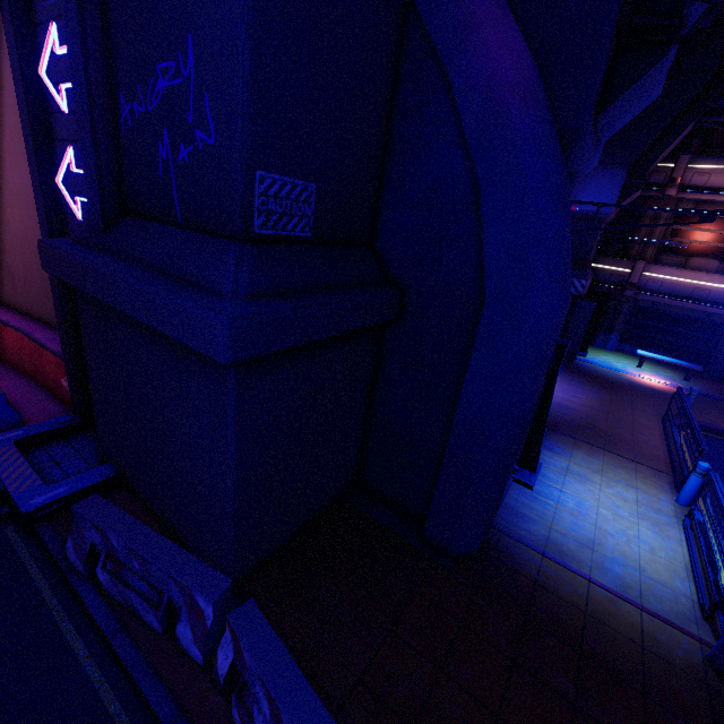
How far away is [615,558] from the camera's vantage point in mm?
6332

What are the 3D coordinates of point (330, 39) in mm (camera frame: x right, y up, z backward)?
(-334, 3462, -3881)

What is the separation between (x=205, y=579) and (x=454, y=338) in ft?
14.3

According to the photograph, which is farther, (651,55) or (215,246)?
(651,55)

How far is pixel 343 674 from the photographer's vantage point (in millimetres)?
4176

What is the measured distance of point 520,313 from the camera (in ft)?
14.4

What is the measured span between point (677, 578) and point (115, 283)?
951 cm

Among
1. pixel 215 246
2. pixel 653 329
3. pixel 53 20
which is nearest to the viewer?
pixel 215 246

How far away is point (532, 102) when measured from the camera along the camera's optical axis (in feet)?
13.2

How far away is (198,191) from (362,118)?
90.2 inches

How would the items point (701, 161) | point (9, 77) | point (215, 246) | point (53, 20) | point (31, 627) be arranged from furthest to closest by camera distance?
point (701, 161), point (9, 77), point (53, 20), point (31, 627), point (215, 246)

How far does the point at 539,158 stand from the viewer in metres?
4.05

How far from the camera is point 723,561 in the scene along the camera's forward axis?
22.5ft

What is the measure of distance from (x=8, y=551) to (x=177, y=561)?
3.05 meters

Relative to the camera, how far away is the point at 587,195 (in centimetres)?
1555

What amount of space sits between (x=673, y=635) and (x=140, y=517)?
8.12 meters

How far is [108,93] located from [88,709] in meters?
7.00

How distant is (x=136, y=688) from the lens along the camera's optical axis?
3.92 metres

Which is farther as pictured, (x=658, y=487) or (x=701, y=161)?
(x=701, y=161)

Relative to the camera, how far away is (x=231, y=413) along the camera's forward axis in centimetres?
389

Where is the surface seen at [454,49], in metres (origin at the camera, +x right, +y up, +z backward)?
(1.06, 3.59, -4.15)

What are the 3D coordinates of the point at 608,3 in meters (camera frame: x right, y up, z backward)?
(3.21, 4.67, -4.72)

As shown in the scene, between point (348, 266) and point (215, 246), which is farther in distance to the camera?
point (348, 266)
